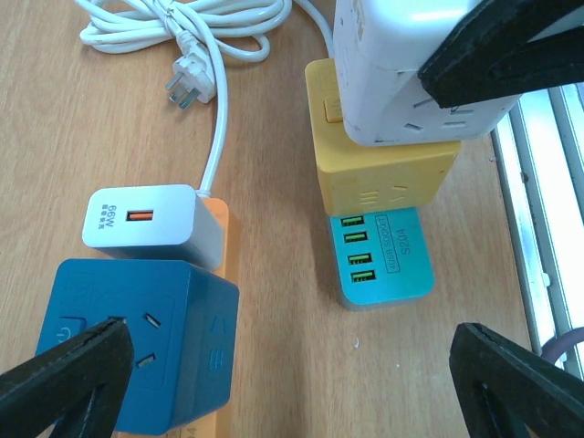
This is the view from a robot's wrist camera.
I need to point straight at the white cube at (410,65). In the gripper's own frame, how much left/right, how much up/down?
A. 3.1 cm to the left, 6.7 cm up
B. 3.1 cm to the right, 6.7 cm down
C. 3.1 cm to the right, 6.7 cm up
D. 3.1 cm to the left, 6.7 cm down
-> C
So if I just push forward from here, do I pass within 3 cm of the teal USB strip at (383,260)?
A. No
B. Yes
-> A
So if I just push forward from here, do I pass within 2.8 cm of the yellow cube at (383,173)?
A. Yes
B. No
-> B
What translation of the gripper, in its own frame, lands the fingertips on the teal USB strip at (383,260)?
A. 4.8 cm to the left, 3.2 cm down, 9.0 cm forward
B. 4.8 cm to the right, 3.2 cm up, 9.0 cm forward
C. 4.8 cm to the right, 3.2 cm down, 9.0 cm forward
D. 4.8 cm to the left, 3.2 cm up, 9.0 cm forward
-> C
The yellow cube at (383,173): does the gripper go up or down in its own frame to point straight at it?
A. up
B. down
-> A
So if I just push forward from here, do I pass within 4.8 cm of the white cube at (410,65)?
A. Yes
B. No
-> B
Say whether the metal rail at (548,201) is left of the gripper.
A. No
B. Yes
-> A
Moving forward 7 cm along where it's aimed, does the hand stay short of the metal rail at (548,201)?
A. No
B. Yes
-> B
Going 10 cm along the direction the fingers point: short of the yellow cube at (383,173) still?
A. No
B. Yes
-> A
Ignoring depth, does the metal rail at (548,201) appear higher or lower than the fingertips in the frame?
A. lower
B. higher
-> B
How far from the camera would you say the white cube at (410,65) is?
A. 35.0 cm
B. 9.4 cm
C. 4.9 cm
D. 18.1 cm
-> B
